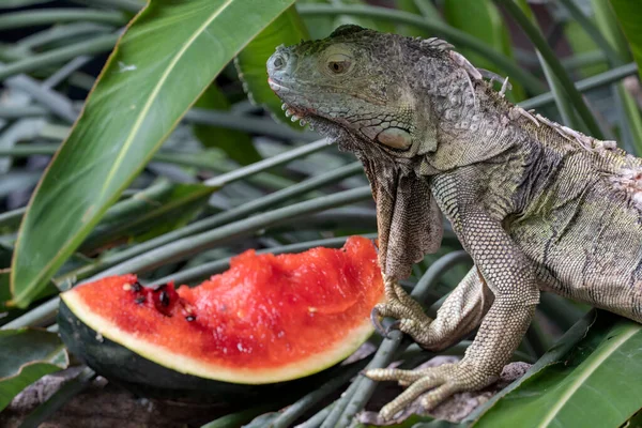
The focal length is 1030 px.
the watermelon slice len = 19.0 centimetres
